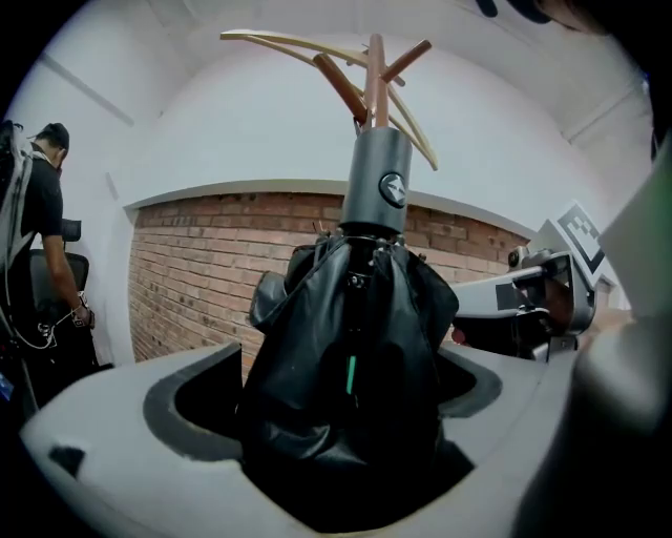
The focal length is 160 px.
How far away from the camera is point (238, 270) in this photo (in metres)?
0.599

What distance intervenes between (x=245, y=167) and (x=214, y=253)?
1.307 ft

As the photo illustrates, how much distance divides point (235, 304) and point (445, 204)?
89.1 cm

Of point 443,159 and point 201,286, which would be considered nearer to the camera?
point 443,159

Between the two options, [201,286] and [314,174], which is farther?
[201,286]

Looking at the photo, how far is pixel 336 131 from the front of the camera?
0.455 meters

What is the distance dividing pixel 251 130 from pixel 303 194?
0.364 metres

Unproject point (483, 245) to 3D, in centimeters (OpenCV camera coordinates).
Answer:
(63.3, -9.9, 53.9)

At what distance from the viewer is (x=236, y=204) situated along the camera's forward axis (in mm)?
617

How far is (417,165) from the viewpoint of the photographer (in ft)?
1.413

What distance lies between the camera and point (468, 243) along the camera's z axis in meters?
0.545

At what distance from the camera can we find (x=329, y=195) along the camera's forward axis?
58.8 centimetres

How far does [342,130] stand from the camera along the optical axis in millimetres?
454

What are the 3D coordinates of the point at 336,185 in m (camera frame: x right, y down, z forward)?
(-0.002, -0.268, 0.478)

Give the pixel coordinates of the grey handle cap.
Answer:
[380,191]

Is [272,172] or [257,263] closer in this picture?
[272,172]

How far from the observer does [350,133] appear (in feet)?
1.484

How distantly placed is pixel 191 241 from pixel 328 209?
706 millimetres
